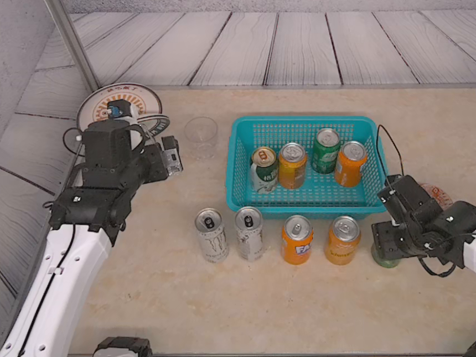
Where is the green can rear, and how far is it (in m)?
(326, 149), 0.964 m
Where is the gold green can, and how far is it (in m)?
(264, 184), 0.962 m
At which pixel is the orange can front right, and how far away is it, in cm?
(343, 237), 82.2 cm
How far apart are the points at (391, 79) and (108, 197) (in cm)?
95.0
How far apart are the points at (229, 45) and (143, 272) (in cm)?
61.1
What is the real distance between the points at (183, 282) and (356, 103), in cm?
66.3
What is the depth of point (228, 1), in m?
1.05
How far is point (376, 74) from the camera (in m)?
1.24
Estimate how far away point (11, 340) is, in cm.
41.6
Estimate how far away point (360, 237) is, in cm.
83.0
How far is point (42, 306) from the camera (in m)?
0.44
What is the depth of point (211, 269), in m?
0.89
